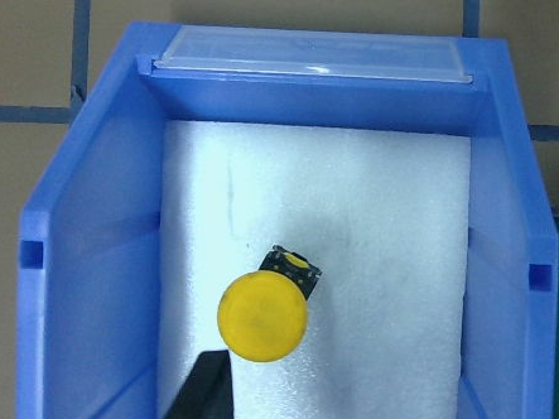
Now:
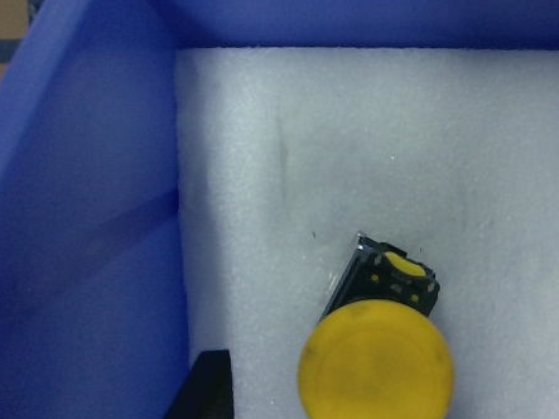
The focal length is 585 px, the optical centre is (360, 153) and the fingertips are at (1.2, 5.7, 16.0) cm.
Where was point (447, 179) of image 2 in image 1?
[337, 212]
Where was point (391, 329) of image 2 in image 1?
[270, 286]
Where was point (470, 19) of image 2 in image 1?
[349, 112]
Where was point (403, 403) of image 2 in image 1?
[275, 329]
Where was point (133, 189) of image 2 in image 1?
[133, 206]
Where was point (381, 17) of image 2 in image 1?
[294, 107]
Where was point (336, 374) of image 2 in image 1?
[238, 311]
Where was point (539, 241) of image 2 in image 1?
[398, 257]
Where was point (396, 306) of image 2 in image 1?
[276, 274]
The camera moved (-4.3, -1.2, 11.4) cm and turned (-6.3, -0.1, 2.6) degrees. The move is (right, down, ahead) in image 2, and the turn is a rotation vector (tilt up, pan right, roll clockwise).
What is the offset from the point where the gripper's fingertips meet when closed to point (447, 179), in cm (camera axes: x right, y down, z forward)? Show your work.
Same point in image 1: (337, 212)
Lens distortion: small
Without the rotation = (337, 212) rotated by (6.3, 0.1, -2.6) degrees = (339, 148)
Shift in x = 339 − 447 = -108 px
Pixels from centre = 339 − 360 = -21 px
Depth = (focal length × move right − pixels from centre × move ahead) / shift = (585 × (-4.3) − (-21) × 11.4) / (-108) = (-2515.5 − (-239.4)) / (-108) = -2276.1 / (-108) = 21.1 cm
Right of the camera = (x − centre x) × depth / focal length = (447 − 360) × 21.1 / 585 = 3.1 cm
Down from the camera = (y − centre y) × depth / focal length = (179 − 153) × 21.1 / 585 = 0.9 cm
Offset = (right, down, depth) − fingertips = (3.1, 0.9, 21.1) − (1.2, 5.7, 16.0) = (1.9, -4.8, 5.1) cm
Between the fingers? no
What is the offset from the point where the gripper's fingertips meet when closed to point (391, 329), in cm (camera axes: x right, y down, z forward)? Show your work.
Same point in image 1: (270, 286)
Lens distortion: small
Without the rotation = (270, 286) rotated by (6.3, 0.1, -2.6) degrees = (277, 224)
Shift in x = 277 − 391 = -114 px
Pixels from centre = 277 − 360 = -83 px
Depth = (focal length × move right − pixels from centre × move ahead) / shift = (585 × (-4.3) − (-83) × 11.4) / (-114) = (-2515.5 − (-946.2)) / (-114) = -1569.3 / (-114) = 13.8 cm
Right of the camera = (x − centre x) × depth / focal length = (391 − 360) × 13.8 / 585 = 0.7 cm
Down from the camera = (y − centre y) × depth / focal length = (329 − 153) × 13.8 / 585 = 4.2 cm
Offset = (right, down, depth) − fingertips = (0.7, 4.2, 13.8) − (1.2, 5.7, 16.0) = (-0.5, -1.5, -2.2) cm
Between the fingers? no
